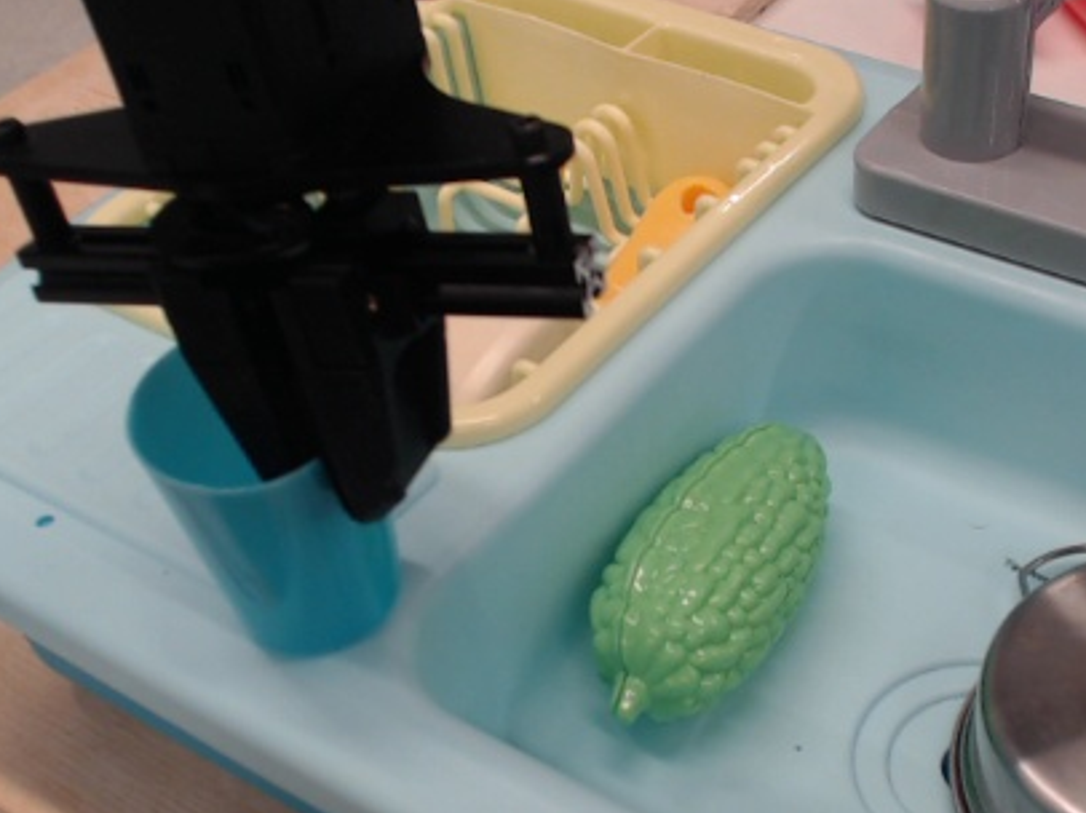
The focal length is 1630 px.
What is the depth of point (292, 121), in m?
0.24
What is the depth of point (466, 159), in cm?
23.8
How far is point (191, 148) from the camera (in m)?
0.24
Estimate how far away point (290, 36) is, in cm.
23.3
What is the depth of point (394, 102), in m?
0.26
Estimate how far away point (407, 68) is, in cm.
26.6
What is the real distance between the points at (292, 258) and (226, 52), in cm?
3.9
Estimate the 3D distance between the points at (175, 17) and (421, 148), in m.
0.04
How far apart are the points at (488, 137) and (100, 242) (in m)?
0.08
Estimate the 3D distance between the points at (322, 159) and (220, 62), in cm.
2.0
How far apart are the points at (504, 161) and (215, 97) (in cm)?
4.3
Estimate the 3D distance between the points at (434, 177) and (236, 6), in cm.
3.5
